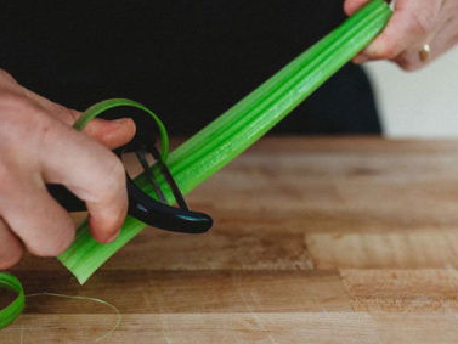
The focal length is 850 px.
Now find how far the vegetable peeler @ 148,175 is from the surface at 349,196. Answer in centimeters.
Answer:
20.3 cm
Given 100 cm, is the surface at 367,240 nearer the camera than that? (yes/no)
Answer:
yes
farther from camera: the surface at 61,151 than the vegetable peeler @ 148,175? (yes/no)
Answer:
no
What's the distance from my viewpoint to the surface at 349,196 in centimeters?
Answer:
62.1 cm
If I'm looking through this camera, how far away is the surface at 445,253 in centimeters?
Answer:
54.8 cm
